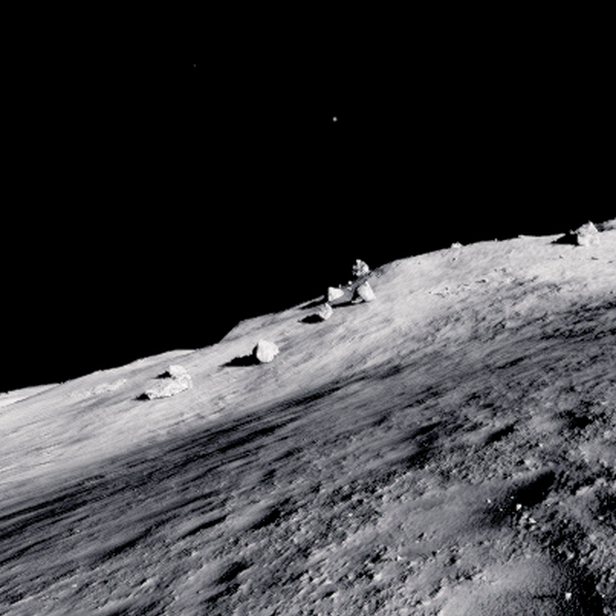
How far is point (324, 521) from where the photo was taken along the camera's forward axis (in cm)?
503

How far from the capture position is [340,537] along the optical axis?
175 inches

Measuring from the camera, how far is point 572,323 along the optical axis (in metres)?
21.1

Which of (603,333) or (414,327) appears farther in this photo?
(414,327)

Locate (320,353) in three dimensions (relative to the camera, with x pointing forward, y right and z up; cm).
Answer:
(4378, 127, -432)

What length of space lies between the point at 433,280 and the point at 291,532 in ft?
206

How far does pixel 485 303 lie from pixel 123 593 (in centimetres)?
4226

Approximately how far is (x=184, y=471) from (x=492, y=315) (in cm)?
2995

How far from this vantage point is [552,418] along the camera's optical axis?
6390 millimetres

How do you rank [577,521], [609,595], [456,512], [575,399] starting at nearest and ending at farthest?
[609,595] < [577,521] < [456,512] < [575,399]

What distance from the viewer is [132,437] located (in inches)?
1360

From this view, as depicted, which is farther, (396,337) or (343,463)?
(396,337)

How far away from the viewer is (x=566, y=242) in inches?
2724

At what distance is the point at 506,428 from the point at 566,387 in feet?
7.85

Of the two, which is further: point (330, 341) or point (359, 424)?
point (330, 341)

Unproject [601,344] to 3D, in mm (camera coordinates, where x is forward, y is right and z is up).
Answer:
(12087, 7793, -987)

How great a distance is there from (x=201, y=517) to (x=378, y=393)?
10842 millimetres

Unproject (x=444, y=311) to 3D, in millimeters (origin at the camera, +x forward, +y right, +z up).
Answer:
(45456, 13060, -456)

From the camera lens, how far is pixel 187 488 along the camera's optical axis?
9521mm

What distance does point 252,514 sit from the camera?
20.2ft

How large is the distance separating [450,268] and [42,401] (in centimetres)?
5484

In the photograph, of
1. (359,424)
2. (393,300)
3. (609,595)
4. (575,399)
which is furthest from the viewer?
(393,300)

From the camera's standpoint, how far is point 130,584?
16.1 ft
